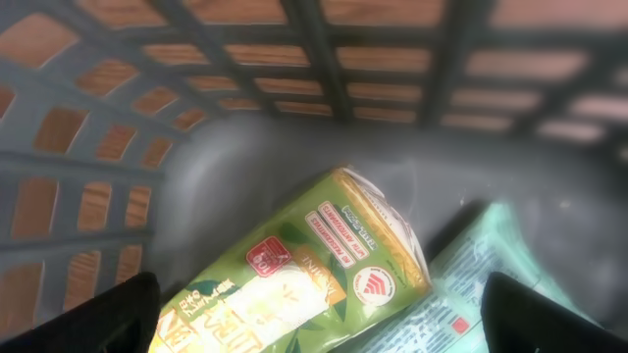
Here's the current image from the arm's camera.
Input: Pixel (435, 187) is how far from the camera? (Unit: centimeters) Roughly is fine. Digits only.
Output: 17
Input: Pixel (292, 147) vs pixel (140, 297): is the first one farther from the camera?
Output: Yes
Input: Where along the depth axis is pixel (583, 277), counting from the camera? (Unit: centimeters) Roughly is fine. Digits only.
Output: 14
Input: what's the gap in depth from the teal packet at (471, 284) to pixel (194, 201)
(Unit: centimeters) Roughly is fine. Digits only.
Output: 4
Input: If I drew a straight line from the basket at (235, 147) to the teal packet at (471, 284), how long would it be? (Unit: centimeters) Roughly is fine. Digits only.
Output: 14
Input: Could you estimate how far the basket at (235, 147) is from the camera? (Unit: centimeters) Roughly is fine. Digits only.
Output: 18
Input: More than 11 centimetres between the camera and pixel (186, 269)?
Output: Yes
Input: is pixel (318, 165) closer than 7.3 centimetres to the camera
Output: No
